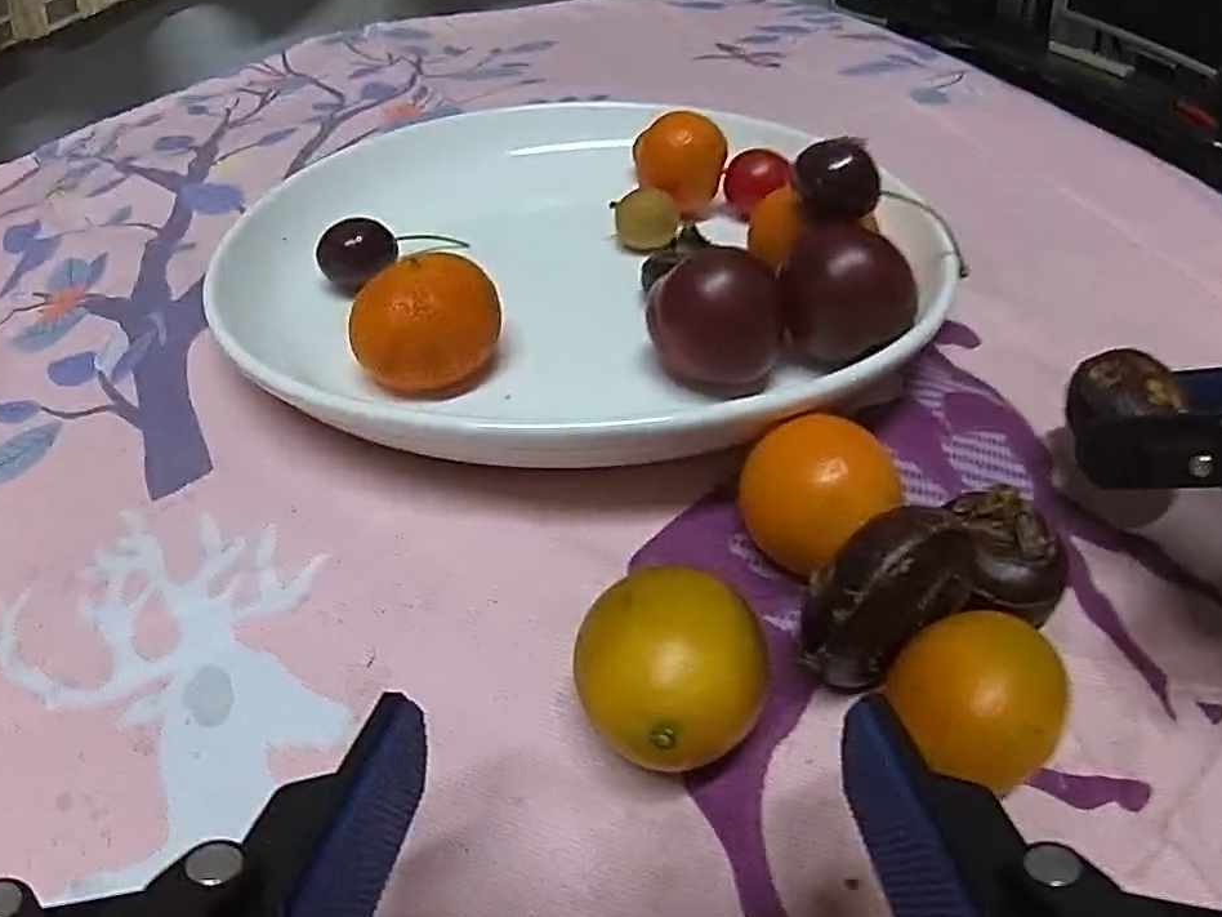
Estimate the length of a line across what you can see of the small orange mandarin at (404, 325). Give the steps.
Physical span ≈ 4.4 cm
Endpoints: (348, 325), (502, 325)
Apparent span = 502 − 348 = 154 px
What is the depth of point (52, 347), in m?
0.268
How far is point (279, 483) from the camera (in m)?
0.207
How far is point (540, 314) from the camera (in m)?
0.257
